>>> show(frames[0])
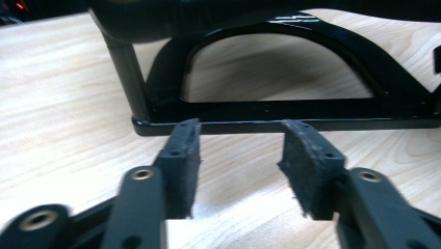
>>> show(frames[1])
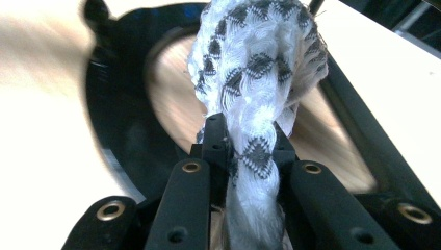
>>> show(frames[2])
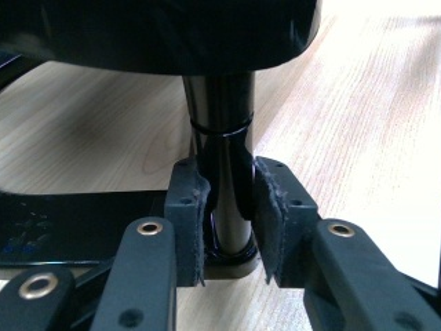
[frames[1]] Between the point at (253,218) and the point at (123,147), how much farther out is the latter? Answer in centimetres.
6.4 centimetres
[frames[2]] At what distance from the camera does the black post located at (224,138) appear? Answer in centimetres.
7.8 centimetres
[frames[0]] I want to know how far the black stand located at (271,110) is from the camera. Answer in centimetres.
19.8 centimetres
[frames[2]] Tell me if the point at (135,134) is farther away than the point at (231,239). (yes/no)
yes
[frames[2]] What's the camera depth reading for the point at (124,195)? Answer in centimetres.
13.0 centimetres
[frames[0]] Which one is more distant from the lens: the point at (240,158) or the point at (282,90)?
the point at (282,90)
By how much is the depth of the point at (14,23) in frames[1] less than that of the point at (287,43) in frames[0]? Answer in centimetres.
13.4 centimetres
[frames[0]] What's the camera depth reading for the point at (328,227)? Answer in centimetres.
13.8 centimetres
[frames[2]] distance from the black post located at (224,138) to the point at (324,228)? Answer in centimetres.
3.3 centimetres
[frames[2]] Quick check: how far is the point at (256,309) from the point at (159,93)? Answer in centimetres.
16.0 centimetres
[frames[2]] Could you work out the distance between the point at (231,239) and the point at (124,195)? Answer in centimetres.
5.8 centimetres
